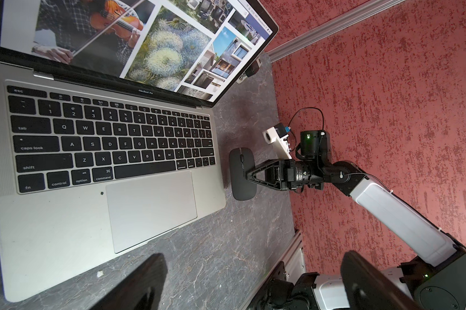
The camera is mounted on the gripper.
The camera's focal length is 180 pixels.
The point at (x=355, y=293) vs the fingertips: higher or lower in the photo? lower
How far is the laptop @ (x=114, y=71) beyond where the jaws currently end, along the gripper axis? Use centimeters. about 20.2 centimeters
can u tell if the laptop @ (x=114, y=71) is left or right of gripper left
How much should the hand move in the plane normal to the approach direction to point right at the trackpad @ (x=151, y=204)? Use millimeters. 158 millimeters left and 100 millimeters down
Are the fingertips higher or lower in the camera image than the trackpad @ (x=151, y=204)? lower
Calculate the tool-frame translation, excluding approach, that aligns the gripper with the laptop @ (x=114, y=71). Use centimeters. 18.3 centimeters left and 7.3 centimeters up
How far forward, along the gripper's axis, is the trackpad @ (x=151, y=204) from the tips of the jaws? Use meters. about 0.160 meters
